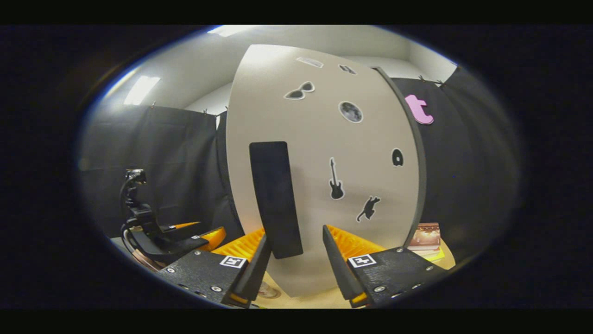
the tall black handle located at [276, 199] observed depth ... 118 millimeters
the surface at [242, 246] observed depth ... 90 millimeters
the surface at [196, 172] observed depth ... 460 millimeters
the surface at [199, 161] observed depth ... 483 millimeters
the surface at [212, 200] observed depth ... 521 millimeters
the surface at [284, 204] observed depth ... 121 millimeters
